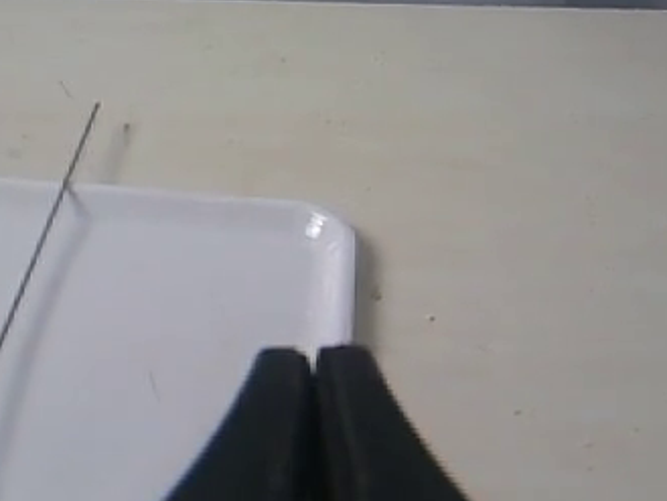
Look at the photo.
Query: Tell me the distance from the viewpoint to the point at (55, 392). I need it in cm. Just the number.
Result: 37.3
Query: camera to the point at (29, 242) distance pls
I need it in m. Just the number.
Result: 0.445
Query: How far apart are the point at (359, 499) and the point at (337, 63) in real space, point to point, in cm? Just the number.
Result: 54.8
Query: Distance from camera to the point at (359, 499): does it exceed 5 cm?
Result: Yes.
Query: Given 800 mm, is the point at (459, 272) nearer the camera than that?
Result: Yes.
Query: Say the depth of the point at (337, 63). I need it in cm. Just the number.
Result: 61.6
